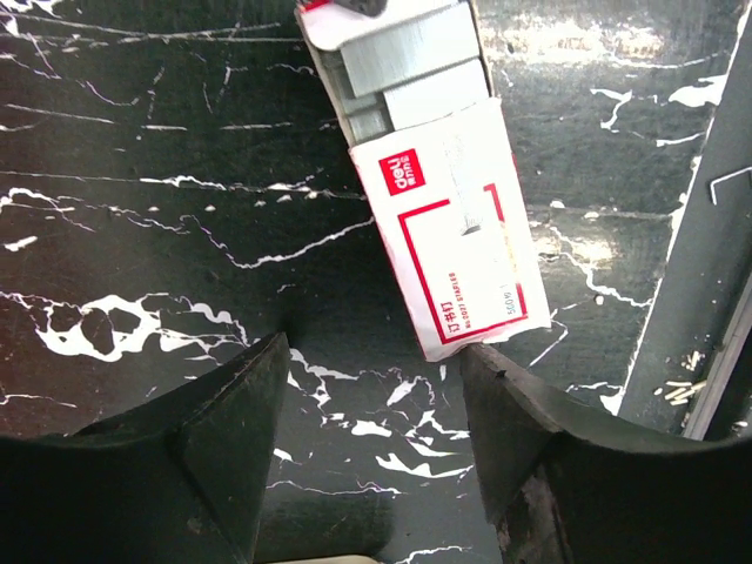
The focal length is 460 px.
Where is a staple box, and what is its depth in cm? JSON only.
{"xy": [452, 223], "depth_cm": 12.3}
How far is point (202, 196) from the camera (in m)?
0.134
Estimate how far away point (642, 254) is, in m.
0.138
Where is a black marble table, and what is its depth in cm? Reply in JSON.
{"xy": [141, 235], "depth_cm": 13.9}
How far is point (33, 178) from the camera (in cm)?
13.3
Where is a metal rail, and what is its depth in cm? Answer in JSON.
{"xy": [719, 375], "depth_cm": 16.9}
